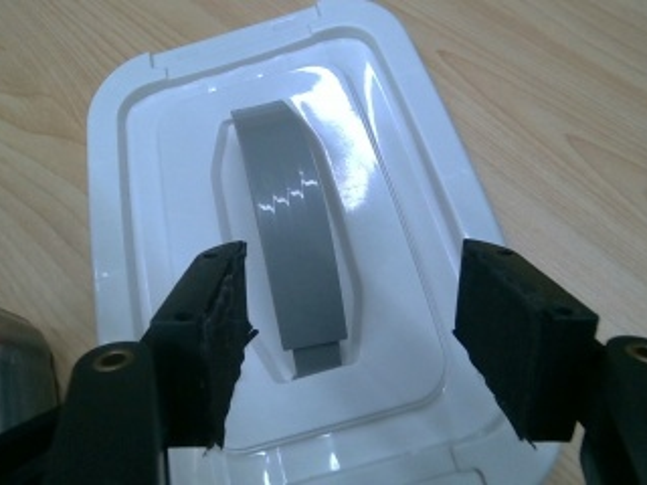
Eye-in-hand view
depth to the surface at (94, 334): 0.192 meters
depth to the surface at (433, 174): 0.190 meters
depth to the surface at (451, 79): 0.218 meters
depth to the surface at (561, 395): 0.072 meters
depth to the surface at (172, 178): 0.205 meters
